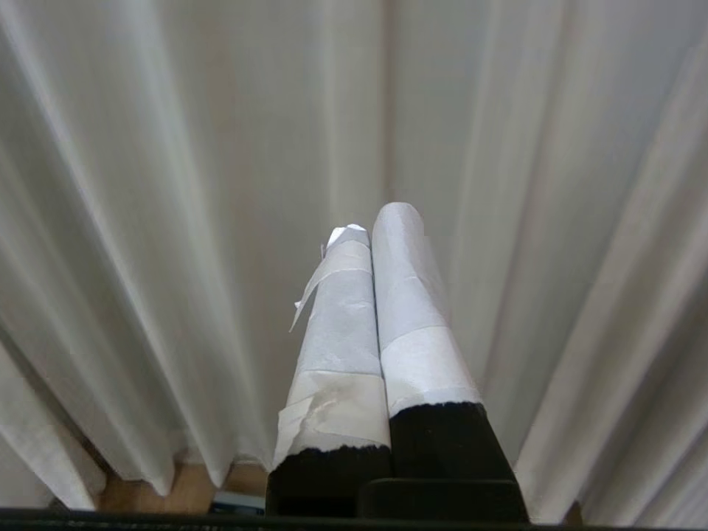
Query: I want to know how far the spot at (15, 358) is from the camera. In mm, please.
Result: 841 millimetres.
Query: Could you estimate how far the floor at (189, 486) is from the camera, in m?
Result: 1.186 metres.
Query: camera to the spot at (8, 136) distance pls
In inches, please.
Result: 24.1 inches.
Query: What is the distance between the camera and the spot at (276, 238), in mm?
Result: 731 millimetres.
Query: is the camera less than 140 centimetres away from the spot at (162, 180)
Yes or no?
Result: Yes.
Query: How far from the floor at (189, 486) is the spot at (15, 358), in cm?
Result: 56.2 centimetres.
